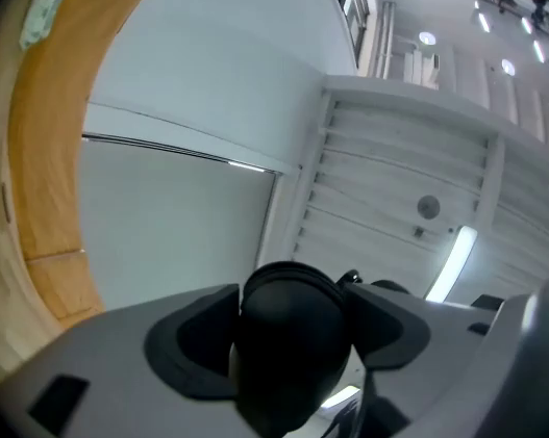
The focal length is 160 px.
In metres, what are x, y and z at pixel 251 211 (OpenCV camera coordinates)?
(-0.228, -0.071, 1.554)

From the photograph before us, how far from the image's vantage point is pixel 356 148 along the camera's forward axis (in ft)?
4.940

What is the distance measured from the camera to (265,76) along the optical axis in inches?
31.59

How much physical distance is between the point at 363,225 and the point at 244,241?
1.312 meters

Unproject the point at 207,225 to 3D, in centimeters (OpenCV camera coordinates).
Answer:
(-51.0, 5.1, 117.1)

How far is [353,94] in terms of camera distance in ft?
4.177

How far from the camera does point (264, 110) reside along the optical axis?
93.9 cm

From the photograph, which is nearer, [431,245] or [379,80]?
[379,80]

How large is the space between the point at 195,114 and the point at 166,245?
80.2 centimetres

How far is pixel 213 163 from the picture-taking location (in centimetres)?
99.5

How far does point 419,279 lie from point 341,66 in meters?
2.881

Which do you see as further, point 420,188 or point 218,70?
point 420,188

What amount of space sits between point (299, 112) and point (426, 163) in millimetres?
1402

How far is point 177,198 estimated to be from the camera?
89.0 cm

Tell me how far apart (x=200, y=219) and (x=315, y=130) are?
1438 millimetres

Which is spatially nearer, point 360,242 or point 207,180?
point 207,180

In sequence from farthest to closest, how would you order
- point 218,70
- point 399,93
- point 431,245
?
1. point 431,245
2. point 399,93
3. point 218,70

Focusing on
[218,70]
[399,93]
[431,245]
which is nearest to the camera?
[218,70]

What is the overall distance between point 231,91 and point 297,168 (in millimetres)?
1042

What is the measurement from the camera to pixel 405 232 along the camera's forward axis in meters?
1.357

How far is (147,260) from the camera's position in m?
0.853

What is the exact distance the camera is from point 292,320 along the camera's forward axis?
3.63 inches

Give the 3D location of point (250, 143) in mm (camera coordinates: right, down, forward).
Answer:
(-165, -501, 971)
